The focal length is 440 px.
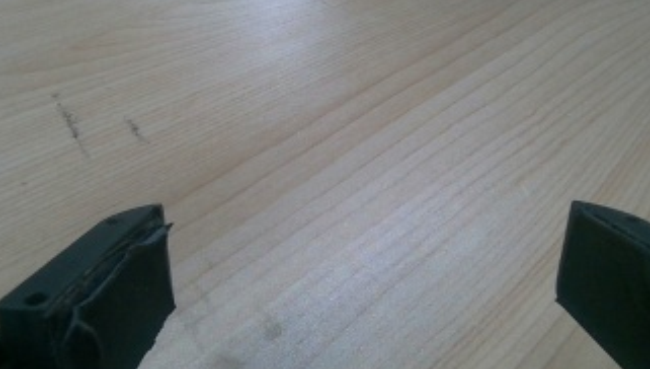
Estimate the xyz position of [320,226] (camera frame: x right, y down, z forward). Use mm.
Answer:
(-2, 15, 161)

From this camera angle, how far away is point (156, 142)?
17.8 centimetres

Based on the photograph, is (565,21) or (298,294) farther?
(565,21)

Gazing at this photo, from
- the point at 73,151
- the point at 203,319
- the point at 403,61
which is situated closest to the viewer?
the point at 203,319

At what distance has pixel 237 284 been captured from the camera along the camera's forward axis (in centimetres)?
14.5

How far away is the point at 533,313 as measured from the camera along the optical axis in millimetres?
146

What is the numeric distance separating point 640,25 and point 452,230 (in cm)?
18.6

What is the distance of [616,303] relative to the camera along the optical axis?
79 mm

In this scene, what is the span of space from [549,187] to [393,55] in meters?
0.10

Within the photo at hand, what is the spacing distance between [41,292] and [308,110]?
144 millimetres

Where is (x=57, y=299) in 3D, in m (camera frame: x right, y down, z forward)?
(-0.037, 0.016, 0.059)

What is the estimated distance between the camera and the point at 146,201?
0.529 feet

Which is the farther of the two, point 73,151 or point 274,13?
point 274,13

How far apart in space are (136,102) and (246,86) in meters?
0.05

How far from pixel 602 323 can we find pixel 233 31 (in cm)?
19.8

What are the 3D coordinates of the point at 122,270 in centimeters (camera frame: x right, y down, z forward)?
(-3.4, 1.5, 7.3)

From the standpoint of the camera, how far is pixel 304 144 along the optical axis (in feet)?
0.60

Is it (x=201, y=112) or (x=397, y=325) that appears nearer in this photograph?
(x=397, y=325)

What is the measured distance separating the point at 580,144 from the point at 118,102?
200 millimetres

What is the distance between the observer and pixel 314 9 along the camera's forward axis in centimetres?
23.6

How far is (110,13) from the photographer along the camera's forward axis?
22.2 cm

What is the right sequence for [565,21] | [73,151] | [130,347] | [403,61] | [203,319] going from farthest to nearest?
[565,21], [403,61], [73,151], [203,319], [130,347]

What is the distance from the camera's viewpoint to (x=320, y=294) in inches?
5.73
